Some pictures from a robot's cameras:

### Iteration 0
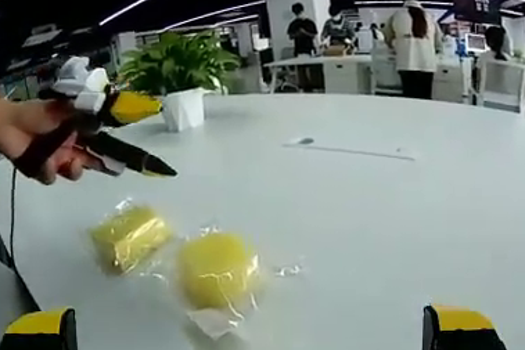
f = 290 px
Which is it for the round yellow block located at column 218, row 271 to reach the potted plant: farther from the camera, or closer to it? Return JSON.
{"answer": "farther"}
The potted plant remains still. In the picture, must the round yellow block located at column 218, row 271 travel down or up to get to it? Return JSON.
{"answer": "up"}
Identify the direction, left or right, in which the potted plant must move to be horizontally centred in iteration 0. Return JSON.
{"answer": "right"}

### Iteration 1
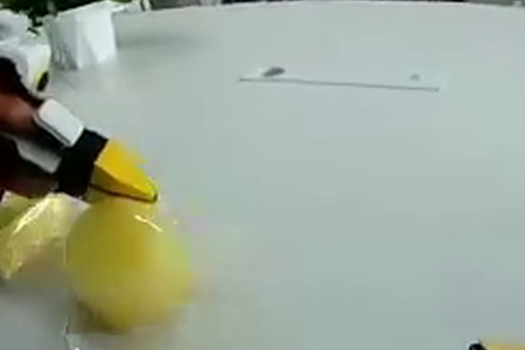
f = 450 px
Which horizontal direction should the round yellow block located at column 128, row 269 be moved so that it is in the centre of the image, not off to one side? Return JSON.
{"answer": "right"}

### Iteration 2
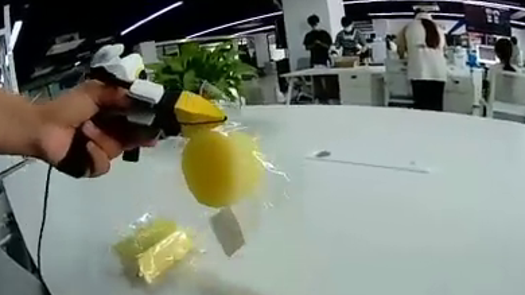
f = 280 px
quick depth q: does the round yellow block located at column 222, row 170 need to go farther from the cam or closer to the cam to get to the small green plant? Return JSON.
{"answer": "farther"}
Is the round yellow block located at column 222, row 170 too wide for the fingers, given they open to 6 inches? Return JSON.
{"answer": false}
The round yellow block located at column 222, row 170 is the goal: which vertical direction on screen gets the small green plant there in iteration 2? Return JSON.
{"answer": "down"}
